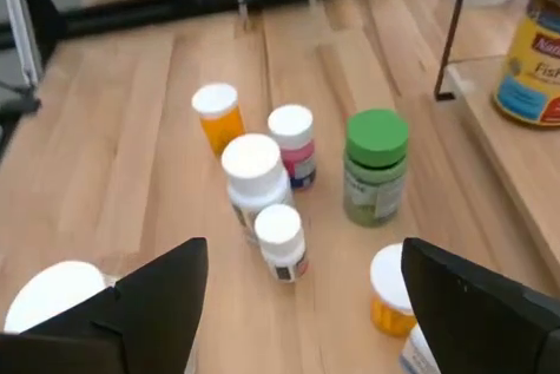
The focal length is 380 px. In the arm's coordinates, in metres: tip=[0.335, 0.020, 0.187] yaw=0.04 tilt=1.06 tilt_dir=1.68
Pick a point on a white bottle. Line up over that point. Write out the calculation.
White bottle: at (280, 231)
Going straight down, the gripper lands: below the image
Offset right in the image ≈ -0.024 m
Offset up in the image ≈ 0.091 m
Image right, in the arm's axes = (cos(yaw), sin(yaw)) = (cos(0.04), sin(0.04)) = (0.999, 0.040)
Image up, in the arm's axes = (-sin(yaw), cos(yaw)) = (-0.040, 0.999)
Move = offset right · image right + offset up · image up = -0.024 · (0.999, 0.040) + 0.091 · (-0.040, 0.999) = (-0.028, 0.090) m
Goal = tip + move = (0.335, 0.020) + (-0.028, 0.090) = (0.307, 0.110) m
Length of the move = √((-0.028)² + 0.090²) = 0.094 m
Lined up already (within 0.02 m)? 0.094 ≥ 0.02, so no
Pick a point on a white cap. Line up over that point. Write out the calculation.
White cap: at (290, 119)
Going straight down, the gripper lands: below the image
Offset right in the image ≈ -0.013 m
Offset up in the image ≈ 0.195 m
Image right, in the arm's axes = (cos(yaw), sin(yaw)) = (cos(0.04), sin(0.04)) = (0.999, 0.040)
Image up, in the arm's axes = (-sin(yaw), cos(yaw)) = (-0.040, 0.999)
Move = offset right · image right + offset up · image up = -0.013 · (0.999, 0.040) + 0.195 · (-0.040, 0.999) = (-0.021, 0.194) m
Goal = tip + move = (0.335, 0.020) + (-0.021, 0.194) = (0.314, 0.214) m
Length of the move = √((-0.021)² + 0.194²) = 0.195 m
Lined up already (within 0.02 m)? 0.195 ≥ 0.02, so no
